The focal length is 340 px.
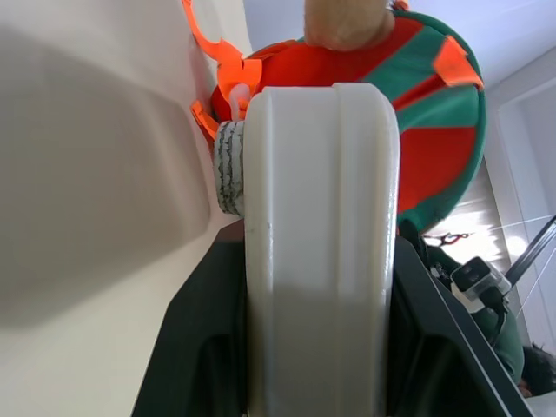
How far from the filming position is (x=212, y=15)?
0.314 m

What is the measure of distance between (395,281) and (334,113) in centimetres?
3.4

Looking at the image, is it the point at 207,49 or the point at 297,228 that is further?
the point at 207,49

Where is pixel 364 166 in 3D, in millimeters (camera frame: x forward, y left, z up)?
(63, -16, 8)

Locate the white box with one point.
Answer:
(321, 218)

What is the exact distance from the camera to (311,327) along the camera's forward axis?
6.2cm

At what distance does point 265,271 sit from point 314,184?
0.060ft

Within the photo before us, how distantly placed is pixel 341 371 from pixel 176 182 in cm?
15.6

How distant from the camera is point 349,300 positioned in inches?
2.41

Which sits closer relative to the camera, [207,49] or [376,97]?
[376,97]

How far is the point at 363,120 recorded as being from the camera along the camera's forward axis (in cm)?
6.3

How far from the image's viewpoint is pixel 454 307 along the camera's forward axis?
0.062 metres

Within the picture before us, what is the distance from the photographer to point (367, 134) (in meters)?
0.063

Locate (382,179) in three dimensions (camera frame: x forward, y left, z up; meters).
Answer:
(0.062, -0.019, 0.006)

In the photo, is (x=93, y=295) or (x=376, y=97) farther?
(x=93, y=295)

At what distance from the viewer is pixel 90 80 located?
0.141 m

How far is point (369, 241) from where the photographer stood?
0.202 ft
